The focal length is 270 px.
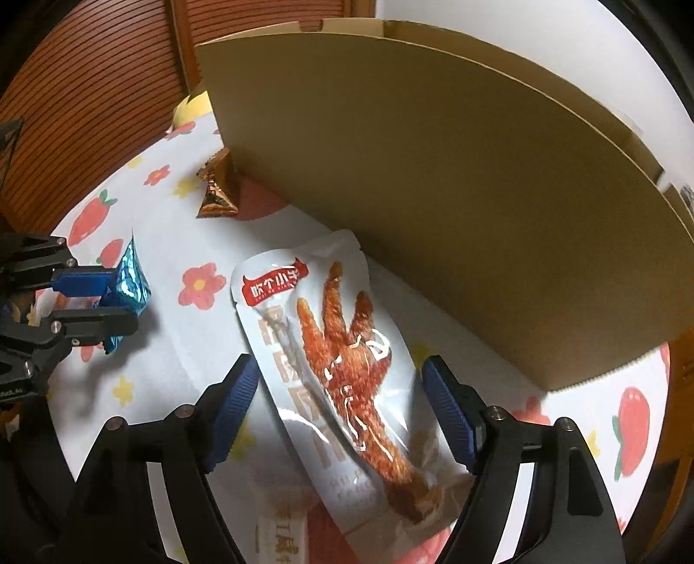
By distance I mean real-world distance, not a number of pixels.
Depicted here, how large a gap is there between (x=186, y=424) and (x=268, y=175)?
0.550ft

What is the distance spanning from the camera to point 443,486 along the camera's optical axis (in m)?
0.093

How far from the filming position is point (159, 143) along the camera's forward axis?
0.861 feet

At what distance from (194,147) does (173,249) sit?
159mm

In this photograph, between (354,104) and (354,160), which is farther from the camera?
(354,160)

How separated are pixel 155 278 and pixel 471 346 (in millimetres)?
210

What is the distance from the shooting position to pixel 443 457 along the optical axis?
0.329 feet

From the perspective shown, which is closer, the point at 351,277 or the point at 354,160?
the point at 354,160

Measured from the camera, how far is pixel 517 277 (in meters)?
0.087

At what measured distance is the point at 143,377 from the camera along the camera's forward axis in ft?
0.404

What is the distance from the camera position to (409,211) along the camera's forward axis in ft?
0.357

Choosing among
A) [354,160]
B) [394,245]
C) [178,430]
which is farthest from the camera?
[394,245]

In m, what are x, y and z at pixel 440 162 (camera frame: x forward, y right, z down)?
(0.079, 0.034, -0.042)

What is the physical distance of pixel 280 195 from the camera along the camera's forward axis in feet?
0.622

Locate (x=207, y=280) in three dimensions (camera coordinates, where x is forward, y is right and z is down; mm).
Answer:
(156, -85, -5)

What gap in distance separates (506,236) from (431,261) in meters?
0.045

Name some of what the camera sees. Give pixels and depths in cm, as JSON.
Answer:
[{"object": "white chicken-foot snack packet", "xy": [330, 347], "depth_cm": 11.8}]

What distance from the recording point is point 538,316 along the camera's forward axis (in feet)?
0.296
